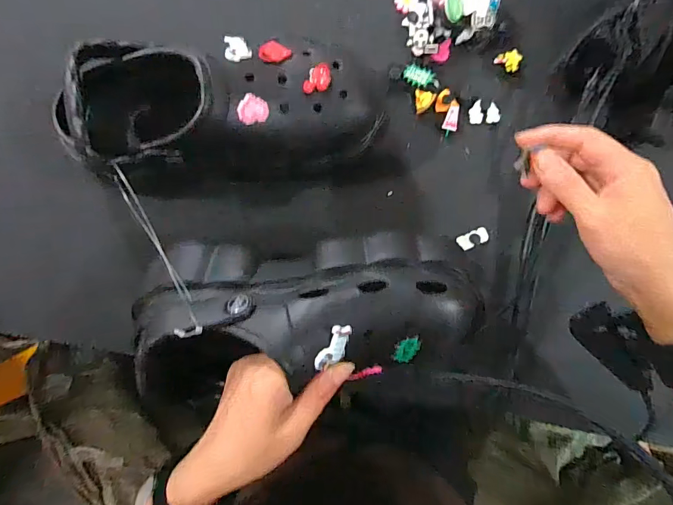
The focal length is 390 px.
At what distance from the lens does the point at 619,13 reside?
0.335m

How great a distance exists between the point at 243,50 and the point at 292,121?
0.065m

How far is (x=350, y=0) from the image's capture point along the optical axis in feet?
1.322

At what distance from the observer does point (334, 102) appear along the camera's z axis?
319 millimetres

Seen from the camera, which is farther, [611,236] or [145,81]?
[145,81]

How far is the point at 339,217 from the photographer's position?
39.3 cm

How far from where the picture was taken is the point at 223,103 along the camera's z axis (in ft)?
0.928

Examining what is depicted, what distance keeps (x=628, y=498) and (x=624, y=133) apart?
2.033 ft

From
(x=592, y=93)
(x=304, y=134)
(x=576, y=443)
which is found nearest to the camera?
(x=304, y=134)

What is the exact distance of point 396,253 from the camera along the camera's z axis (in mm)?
285

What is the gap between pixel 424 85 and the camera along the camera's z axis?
0.391 meters

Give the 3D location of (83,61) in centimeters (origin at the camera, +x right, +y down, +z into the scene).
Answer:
(-18.6, -14.0, 28.6)

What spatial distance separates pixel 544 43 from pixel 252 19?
0.966 feet

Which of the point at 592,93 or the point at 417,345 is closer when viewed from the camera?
the point at 417,345

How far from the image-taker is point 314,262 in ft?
0.940

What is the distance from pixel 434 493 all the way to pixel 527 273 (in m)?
0.309

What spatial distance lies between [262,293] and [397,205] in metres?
0.186

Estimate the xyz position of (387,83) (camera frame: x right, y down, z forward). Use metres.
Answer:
(0.052, -0.171, 0.395)

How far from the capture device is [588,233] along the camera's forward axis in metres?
0.253

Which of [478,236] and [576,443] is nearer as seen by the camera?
[478,236]

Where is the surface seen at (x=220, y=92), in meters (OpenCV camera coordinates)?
(-0.084, -0.115, 0.281)

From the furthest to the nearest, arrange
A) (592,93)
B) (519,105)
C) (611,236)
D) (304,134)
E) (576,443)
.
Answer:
(576,443) > (519,105) > (592,93) > (304,134) > (611,236)

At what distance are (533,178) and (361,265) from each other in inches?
5.39
